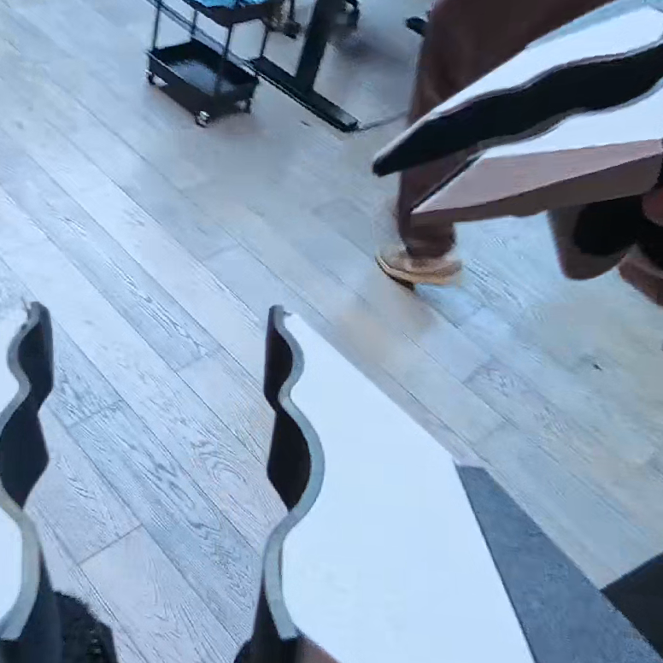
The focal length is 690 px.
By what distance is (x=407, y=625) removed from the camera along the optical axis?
2.91 inches

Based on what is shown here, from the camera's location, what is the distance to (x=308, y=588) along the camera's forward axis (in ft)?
0.249

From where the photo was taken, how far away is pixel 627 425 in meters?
2.106

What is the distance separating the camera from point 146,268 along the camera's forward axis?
1.963 meters

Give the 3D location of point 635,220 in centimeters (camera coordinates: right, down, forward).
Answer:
(8.8, -3.2, 24.7)

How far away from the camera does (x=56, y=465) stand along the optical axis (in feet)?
4.706

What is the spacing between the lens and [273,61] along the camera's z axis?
3.071 meters

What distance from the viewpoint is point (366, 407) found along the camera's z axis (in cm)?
11.0

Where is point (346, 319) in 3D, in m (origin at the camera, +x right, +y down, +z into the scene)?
(0.016, -0.028, 2.065)

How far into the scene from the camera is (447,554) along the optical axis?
8.4 centimetres

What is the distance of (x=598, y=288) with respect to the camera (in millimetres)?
2538

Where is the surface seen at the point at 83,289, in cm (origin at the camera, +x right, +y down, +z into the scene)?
(-69.9, -11.8, 182.8)
